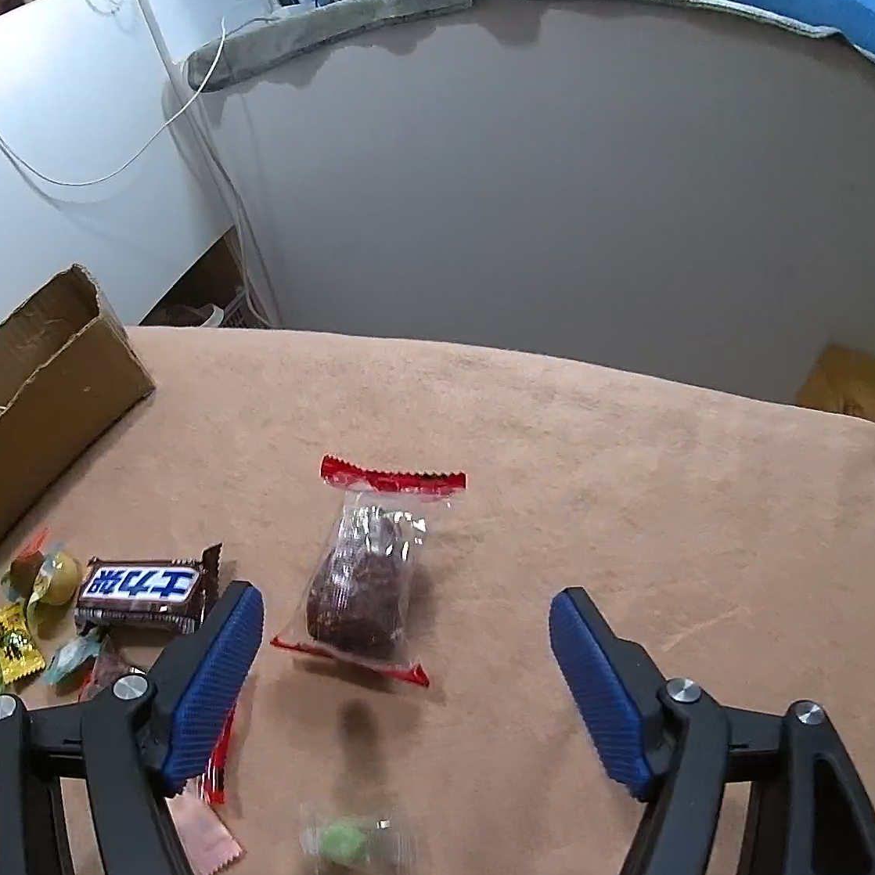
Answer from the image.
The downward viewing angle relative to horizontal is 52°.
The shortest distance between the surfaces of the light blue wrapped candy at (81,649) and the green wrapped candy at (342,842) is 0.12 metres.
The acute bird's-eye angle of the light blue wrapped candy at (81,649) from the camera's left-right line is 24°.
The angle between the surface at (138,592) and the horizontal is 7°.
